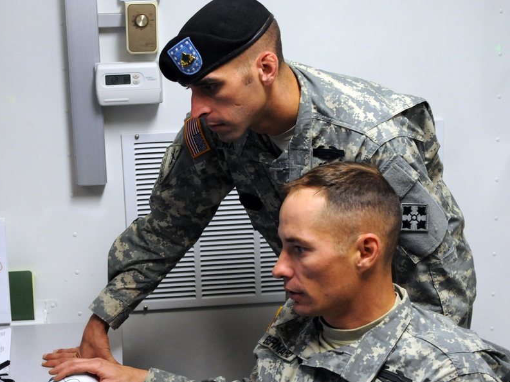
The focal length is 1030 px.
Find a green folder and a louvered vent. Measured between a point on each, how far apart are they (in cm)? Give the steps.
Green folder: at (22, 295), depth ≈ 240.6 cm
Louvered vent: at (215, 250), depth ≈ 253.5 cm
Difference across the image ≈ 46.7 cm
Depth difference = 253.5 - 240.6 = 12.9 cm
Straight-line distance = √(difference across the image² + depth difference²) = √(46.7² + 12.9²) = 48.4 cm
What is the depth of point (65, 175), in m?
2.46
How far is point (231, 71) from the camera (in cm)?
188.4
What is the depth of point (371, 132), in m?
1.89
